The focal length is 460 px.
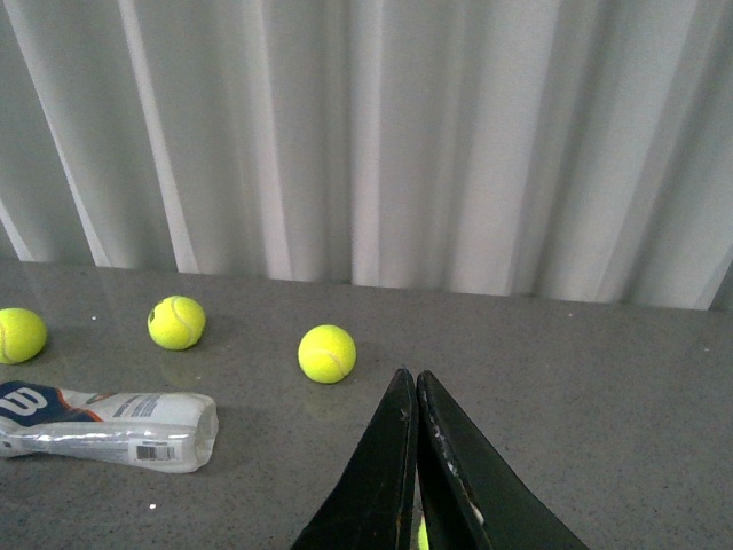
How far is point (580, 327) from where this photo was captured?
2.129 ft

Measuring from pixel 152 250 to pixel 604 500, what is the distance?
718 mm

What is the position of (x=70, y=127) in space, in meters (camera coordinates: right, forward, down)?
(-0.404, 0.615, -0.208)

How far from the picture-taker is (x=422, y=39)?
0.540 m

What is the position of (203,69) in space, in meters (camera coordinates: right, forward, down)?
(-0.214, 0.591, -0.276)

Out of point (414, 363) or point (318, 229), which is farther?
point (318, 229)

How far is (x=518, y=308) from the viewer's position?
0.684 m

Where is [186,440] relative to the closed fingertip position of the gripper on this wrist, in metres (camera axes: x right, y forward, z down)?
(-0.168, 0.301, 0.119)

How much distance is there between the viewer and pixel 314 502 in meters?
0.406

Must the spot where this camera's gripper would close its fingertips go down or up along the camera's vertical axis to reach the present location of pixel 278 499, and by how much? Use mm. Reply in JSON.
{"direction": "down", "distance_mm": 174}

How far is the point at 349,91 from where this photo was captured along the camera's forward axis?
0.585 m

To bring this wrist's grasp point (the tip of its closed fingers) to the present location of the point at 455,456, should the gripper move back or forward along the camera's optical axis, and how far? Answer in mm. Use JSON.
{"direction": "back", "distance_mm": 29}

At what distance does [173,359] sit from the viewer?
572mm

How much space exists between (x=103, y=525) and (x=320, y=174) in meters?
0.480

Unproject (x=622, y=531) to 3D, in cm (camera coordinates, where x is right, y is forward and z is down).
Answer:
(22.1, 39.1, 21.7)

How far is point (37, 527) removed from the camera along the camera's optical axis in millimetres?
381

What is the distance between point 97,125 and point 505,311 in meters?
0.641

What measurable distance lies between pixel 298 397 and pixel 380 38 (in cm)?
42.5

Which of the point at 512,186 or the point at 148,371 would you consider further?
the point at 512,186

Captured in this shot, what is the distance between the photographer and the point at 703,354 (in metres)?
0.601

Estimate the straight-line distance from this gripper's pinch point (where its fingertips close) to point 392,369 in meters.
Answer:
0.470

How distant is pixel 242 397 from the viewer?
51.7cm

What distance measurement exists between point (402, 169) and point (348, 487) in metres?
0.591

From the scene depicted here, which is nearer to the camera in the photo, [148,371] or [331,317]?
[148,371]

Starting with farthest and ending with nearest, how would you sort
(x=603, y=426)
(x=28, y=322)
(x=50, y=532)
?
(x=28, y=322) > (x=603, y=426) > (x=50, y=532)

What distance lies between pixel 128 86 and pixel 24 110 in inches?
6.60

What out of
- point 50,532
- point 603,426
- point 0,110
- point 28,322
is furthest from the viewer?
point 0,110
